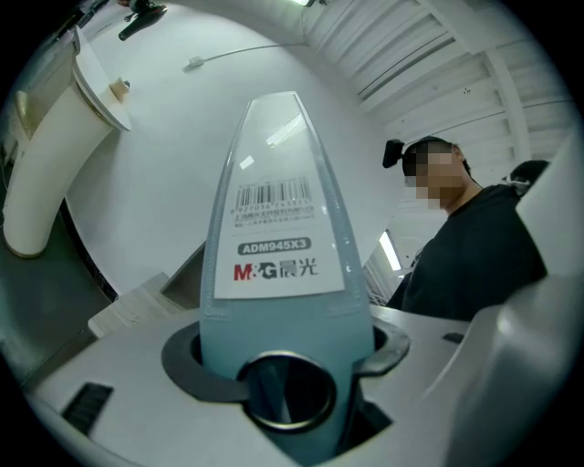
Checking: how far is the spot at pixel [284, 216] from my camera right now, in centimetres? 8.1 centimetres from the camera.
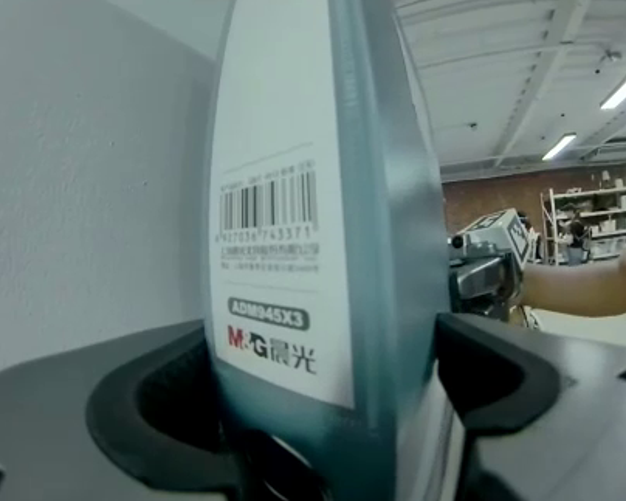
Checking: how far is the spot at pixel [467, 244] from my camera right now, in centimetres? 27.1 centimetres from the camera.
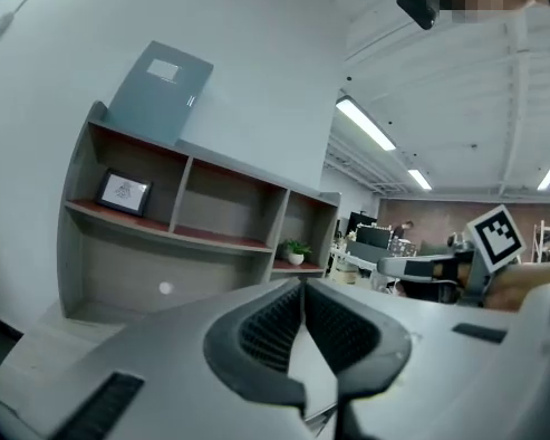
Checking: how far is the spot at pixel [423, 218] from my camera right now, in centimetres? 350.8 centimetres from the camera.
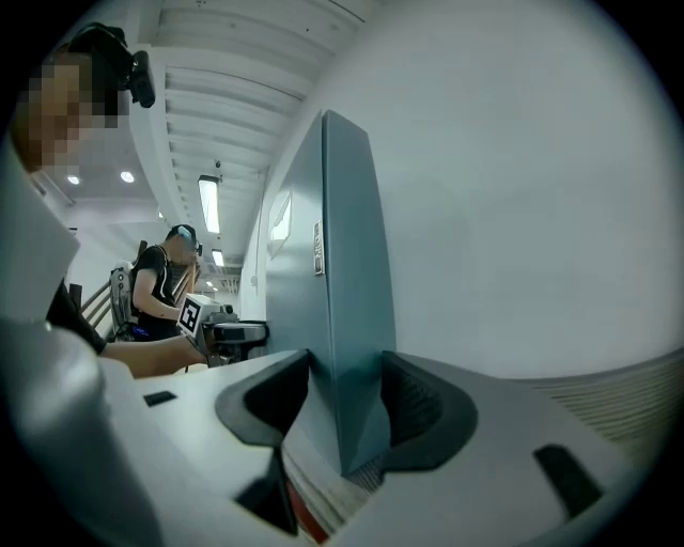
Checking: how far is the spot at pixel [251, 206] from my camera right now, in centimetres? 214.7 centimetres from the camera.
